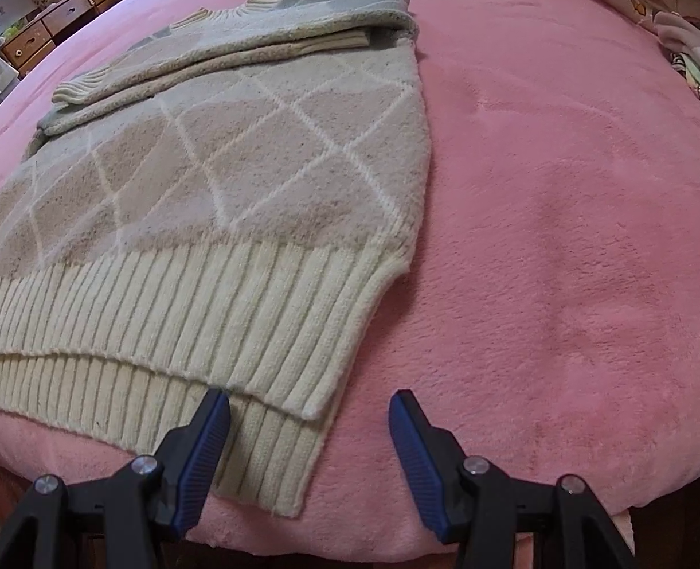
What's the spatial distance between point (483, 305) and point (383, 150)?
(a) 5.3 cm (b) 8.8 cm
b
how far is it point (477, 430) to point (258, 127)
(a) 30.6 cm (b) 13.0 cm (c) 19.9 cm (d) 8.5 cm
c
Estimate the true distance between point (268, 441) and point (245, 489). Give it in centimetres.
2.1 cm
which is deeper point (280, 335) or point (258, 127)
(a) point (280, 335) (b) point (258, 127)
b
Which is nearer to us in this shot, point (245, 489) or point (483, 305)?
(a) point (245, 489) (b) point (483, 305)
a
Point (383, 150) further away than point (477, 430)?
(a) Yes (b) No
a
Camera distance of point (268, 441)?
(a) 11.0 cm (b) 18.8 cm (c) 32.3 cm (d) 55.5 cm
a
